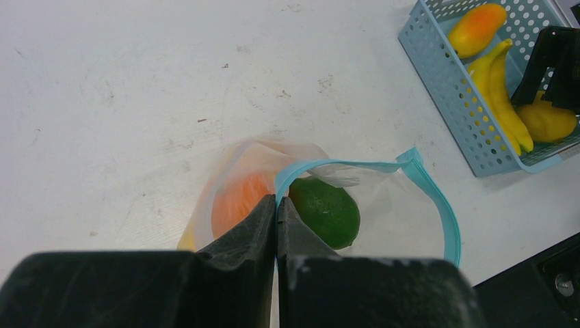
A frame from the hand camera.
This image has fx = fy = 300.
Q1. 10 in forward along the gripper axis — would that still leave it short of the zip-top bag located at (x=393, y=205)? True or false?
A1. false

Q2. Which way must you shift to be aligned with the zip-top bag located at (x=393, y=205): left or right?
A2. right

